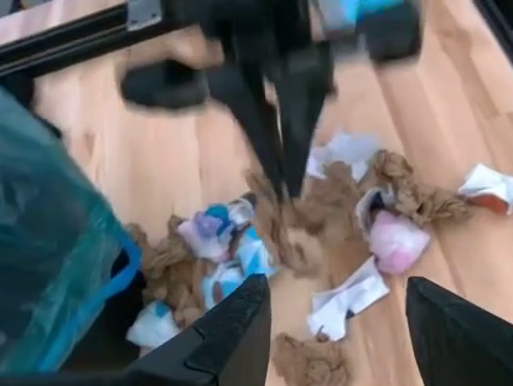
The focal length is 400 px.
- In a straight line, how far is the trash located at (332, 204) from the fingertips? A rough figure will do. Tell me briefly.
- My estimate: 28cm.
